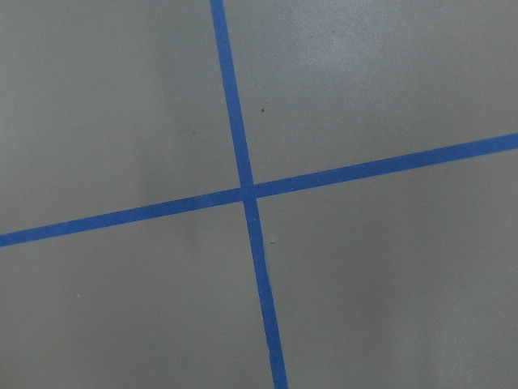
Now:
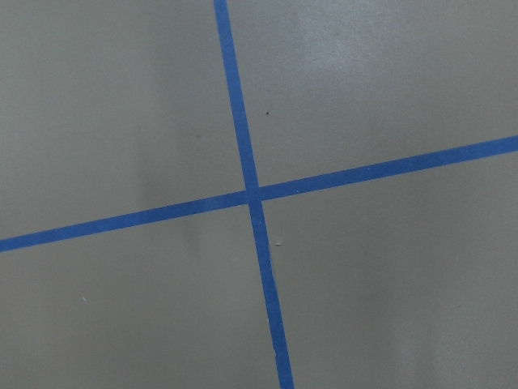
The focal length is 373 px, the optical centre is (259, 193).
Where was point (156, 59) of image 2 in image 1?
[152, 55]
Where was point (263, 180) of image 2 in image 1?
[258, 177]
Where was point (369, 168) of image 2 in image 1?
[364, 166]
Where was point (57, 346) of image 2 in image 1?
[51, 342]
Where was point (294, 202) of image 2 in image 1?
[288, 199]
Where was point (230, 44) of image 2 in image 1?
[225, 41]
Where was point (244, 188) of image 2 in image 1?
[238, 185]
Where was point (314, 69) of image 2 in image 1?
[309, 66]
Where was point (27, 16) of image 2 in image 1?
[22, 12]
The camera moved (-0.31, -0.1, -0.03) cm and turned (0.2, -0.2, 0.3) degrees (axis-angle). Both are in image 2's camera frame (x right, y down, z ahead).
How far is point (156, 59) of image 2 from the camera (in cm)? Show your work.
Match in image 1: (152, 55)
Lens distortion: small
Without the rotation = (152, 55) rotated by (-0.2, 0.2, -0.3) degrees = (153, 57)
Disparity in x = 153 − 156 = -3 px, too small to triangulate
Depth ≈ 29.3 cm
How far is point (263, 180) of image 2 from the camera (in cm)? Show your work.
Match in image 1: (258, 177)
Lens distortion: small
Without the rotation = (258, 177) rotated by (-0.2, 0.2, -0.3) degrees = (259, 178)
Disparity in x = 259 − 263 = -4 px, too small to triangulate
Depth ≈ 27.6 cm
